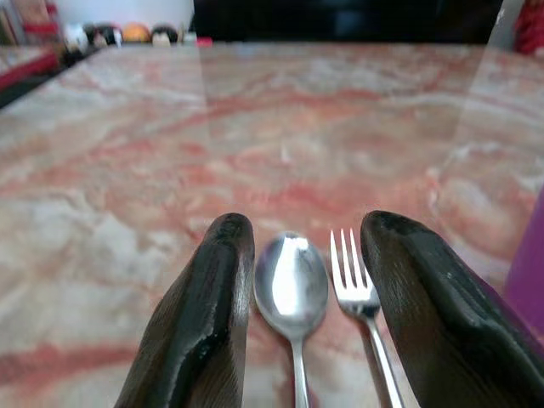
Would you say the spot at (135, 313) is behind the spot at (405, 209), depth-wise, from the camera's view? no
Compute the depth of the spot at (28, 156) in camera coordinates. 0.316 meters
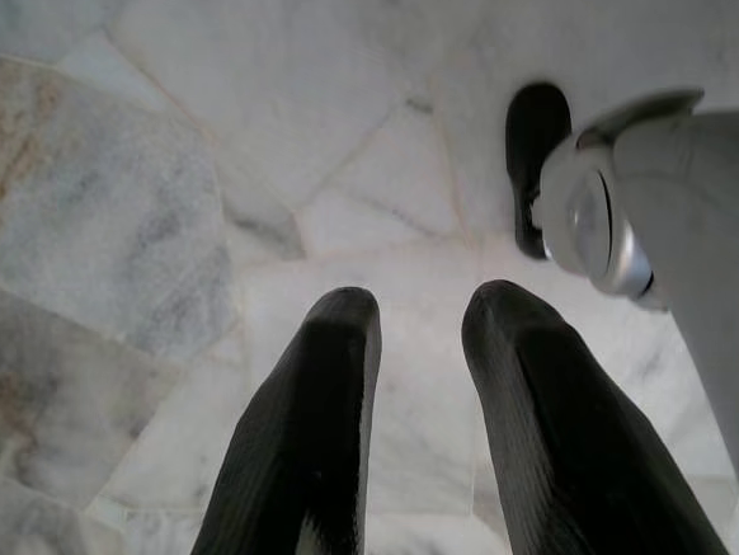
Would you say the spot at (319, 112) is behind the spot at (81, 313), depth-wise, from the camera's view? no
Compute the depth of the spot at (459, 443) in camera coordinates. 0.702 meters
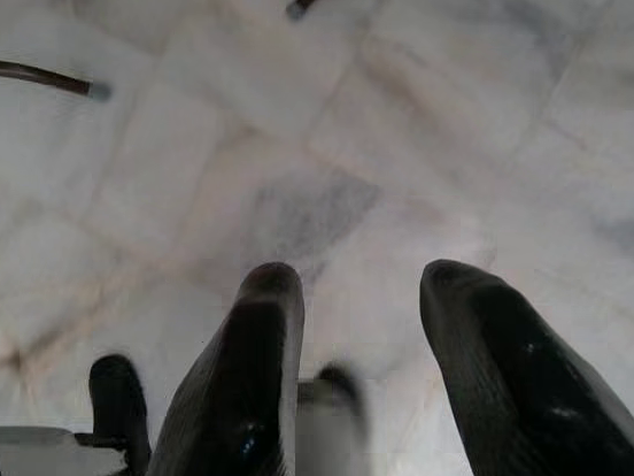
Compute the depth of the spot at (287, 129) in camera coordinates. 0.699 meters
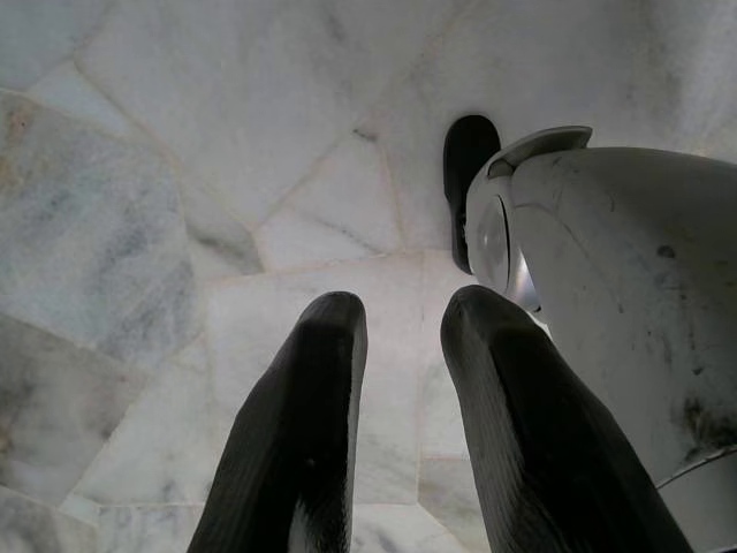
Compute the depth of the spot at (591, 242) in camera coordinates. 0.142 meters
